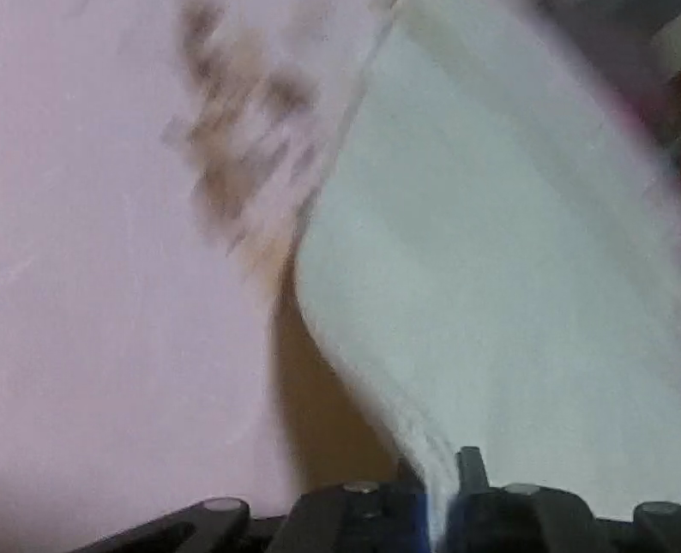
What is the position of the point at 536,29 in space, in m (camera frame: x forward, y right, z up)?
(0.675, 0.217, 0.289)

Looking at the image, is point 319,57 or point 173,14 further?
point 319,57

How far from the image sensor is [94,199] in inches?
5.65

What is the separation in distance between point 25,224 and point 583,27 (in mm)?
1928

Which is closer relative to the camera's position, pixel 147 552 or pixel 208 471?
pixel 147 552

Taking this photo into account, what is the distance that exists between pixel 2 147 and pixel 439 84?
0.266m

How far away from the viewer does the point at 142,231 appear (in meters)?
0.150

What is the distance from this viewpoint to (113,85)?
0.164 metres

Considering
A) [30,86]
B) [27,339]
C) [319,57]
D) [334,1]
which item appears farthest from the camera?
[334,1]

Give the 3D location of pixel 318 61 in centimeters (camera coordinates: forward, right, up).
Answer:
(25.8, -1.1, 9.0)

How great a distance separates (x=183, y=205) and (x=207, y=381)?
4.8 centimetres

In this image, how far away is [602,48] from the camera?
1.683 m

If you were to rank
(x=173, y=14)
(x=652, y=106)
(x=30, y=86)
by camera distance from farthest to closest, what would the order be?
(x=652, y=106) → (x=173, y=14) → (x=30, y=86)

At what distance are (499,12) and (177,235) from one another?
0.515 m

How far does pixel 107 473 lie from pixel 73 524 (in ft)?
0.043

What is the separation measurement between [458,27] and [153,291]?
370 mm

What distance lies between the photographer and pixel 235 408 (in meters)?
0.147

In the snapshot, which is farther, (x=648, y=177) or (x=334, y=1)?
(x=648, y=177)

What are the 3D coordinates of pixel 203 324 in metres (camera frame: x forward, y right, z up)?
(0.152, -0.033, -0.011)

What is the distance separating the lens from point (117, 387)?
12.7cm

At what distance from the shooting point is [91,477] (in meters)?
0.116

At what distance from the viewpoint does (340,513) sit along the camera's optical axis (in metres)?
0.097

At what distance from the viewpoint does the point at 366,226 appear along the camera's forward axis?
22.6 cm
